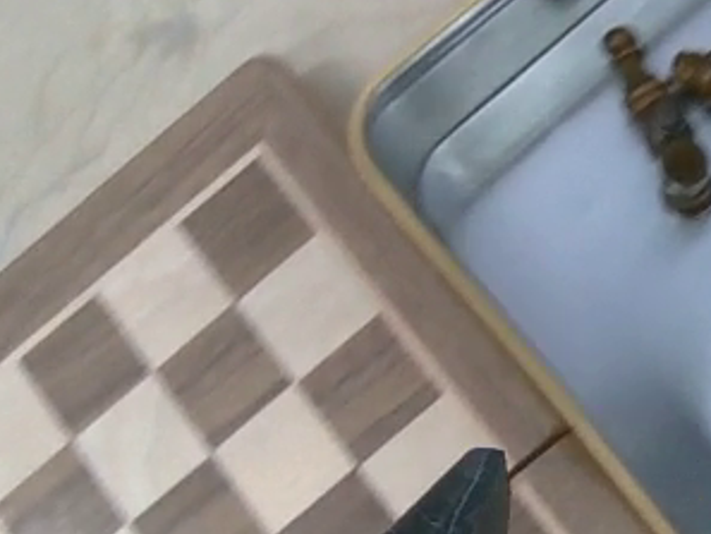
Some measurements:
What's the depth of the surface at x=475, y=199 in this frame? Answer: 0.313 metres.
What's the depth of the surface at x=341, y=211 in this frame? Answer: 0.304 metres.
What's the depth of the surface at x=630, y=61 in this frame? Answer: 0.295 metres.
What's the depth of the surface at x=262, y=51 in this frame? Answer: 0.354 metres.
